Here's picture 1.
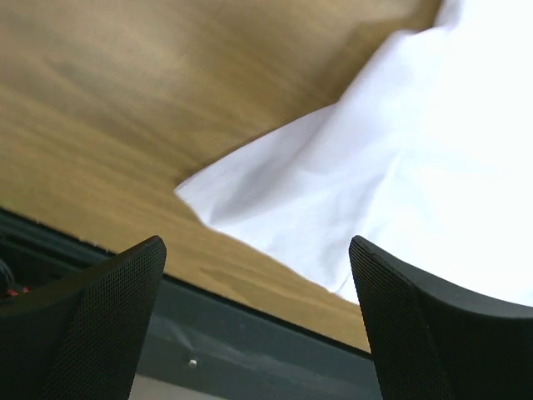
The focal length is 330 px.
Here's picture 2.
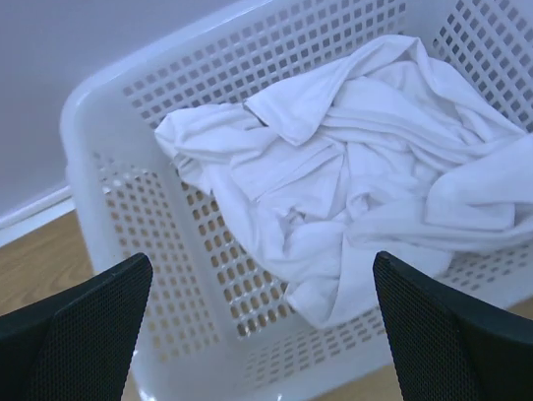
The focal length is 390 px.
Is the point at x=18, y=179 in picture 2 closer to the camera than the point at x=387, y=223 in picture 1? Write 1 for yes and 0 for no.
0
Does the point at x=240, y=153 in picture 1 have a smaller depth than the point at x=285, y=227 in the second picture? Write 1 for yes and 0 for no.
1
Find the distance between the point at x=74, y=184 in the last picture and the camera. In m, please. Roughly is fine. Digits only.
0.27
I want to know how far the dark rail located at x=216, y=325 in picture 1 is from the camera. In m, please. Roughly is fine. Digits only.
0.28
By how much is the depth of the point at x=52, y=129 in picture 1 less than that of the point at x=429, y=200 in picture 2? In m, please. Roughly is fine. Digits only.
0.10
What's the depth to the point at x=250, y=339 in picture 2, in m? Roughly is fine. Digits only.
0.32
